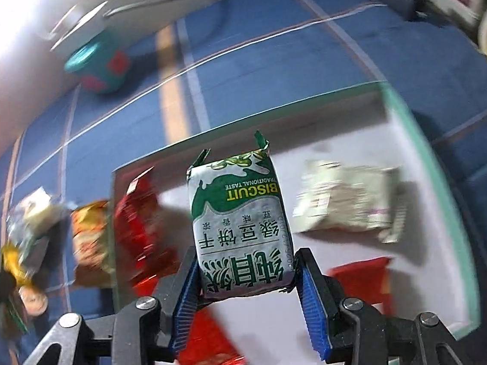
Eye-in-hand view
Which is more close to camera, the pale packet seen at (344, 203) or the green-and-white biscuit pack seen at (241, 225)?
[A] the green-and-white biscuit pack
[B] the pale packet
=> A
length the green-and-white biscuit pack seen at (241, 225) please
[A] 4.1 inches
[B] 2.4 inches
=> B
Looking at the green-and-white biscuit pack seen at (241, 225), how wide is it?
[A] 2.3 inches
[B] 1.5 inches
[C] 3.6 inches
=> B
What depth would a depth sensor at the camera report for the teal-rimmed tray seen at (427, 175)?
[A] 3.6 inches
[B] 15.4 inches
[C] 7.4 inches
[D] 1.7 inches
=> C
